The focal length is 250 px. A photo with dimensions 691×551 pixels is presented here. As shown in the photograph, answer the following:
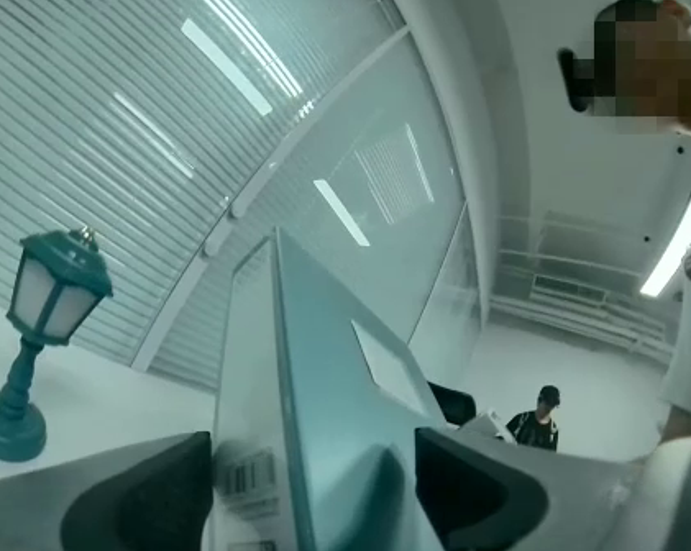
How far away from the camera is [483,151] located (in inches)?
67.76

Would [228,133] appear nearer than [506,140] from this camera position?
Yes

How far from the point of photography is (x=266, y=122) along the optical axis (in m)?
0.506

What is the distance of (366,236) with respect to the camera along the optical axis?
0.842 meters

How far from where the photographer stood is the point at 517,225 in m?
2.334

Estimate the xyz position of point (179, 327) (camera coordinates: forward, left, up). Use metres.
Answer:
(0.429, 0.337, -0.101)

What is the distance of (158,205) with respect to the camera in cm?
36.9

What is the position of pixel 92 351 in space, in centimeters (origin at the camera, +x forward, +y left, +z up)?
(29.2, 44.7, -12.6)

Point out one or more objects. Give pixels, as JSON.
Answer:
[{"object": "person", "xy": [535, 417]}, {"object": "lamp", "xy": [40, 341]}, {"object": "folder", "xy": [327, 407]}]

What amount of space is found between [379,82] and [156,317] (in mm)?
975

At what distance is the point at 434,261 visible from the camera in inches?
51.66

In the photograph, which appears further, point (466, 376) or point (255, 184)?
point (466, 376)

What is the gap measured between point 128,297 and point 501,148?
2.719m

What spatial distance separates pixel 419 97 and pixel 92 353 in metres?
1.374

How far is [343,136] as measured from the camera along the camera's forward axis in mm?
686

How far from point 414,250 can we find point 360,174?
480mm

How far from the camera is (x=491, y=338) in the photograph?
2.634 metres
